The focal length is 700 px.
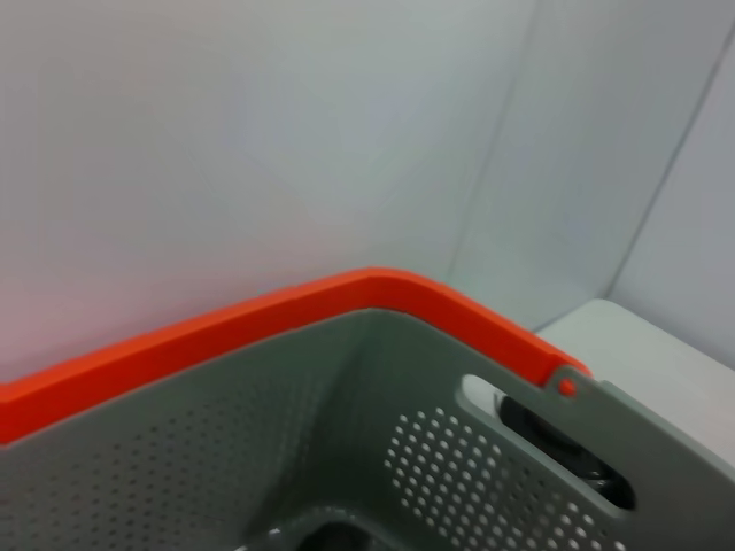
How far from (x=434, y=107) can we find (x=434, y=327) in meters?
0.133

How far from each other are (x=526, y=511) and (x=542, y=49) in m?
0.299

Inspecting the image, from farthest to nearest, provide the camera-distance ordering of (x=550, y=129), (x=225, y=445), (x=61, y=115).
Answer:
(x=550, y=129), (x=225, y=445), (x=61, y=115)

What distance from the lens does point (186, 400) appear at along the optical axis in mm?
344

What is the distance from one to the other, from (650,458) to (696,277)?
519 millimetres

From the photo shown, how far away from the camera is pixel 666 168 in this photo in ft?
2.584

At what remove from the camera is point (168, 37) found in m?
0.280

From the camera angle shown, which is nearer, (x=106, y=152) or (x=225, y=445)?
(x=106, y=152)

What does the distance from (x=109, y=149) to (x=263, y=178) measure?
86 millimetres

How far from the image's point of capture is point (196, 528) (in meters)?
0.409

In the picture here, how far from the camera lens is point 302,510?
0.474m

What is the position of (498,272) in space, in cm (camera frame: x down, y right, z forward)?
(-0.7, 12.2, 61.5)

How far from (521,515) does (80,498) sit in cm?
24.3

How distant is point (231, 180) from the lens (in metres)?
0.341

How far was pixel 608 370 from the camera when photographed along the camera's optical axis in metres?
0.724

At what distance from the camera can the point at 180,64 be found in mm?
291

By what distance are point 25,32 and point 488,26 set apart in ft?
0.880

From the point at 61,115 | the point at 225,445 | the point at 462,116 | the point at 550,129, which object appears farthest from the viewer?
the point at 550,129

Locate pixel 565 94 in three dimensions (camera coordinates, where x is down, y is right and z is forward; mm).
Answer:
(-140, 155, 531)

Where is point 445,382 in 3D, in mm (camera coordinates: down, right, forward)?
(62, 51, 419)

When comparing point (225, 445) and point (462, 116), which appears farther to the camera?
point (462, 116)

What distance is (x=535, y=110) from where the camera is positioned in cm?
51.2

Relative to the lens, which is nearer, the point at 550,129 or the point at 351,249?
the point at 351,249
